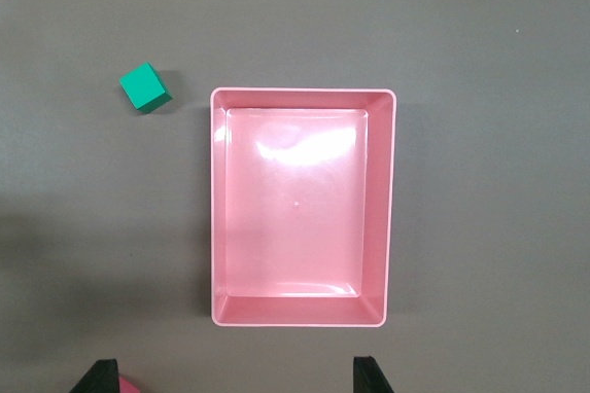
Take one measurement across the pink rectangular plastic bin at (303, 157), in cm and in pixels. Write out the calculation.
Real span: about 33.0 cm
Edges: (303, 90), (303, 325)
Apparent span = 325 - 90 = 235 px
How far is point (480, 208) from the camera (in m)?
0.630
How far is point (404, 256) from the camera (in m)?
0.641
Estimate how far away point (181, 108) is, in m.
0.618
